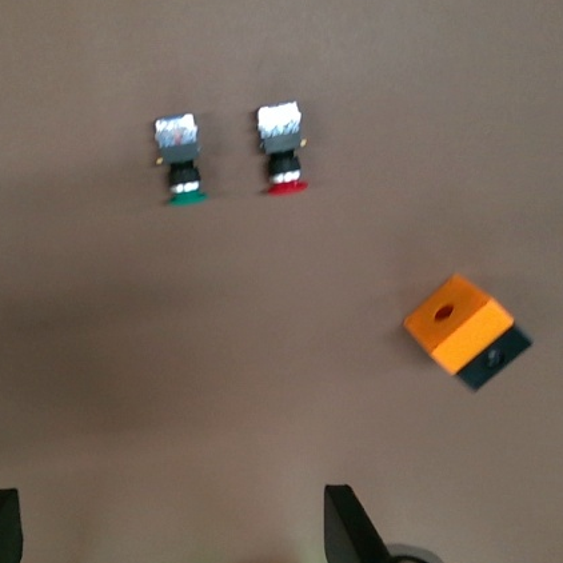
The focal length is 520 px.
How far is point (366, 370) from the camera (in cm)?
56.2
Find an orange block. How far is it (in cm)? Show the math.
Pixel: (460, 319)
Edges: (427, 350), (488, 295)
Apparent size = √((488 - 427)² + (350 - 295)²) = 82 px
True size ≈ 7.3 cm
Depth = focal length · true size / apparent size = 520 · 7.3 / 82 = 46.3 cm
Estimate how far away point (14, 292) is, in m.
0.531
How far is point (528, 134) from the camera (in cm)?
46.8
